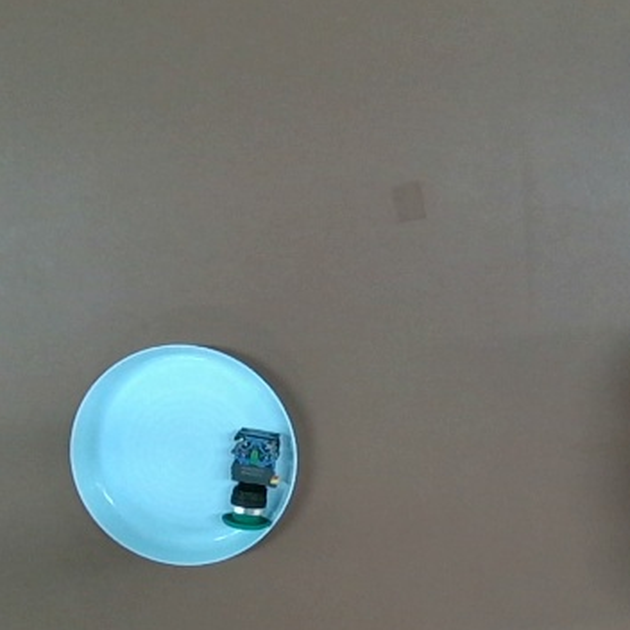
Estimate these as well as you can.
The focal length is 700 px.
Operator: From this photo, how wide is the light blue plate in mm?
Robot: 185 millimeters.
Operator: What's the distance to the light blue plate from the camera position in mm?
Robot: 579 millimeters.
